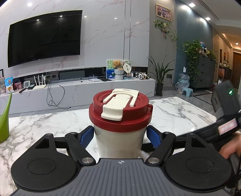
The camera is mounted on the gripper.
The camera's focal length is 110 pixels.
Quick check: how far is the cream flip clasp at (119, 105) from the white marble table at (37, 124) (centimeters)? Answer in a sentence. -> It comes to 43.5 centimetres.
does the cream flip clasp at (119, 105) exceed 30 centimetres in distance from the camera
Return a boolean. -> false
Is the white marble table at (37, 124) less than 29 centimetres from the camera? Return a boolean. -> false
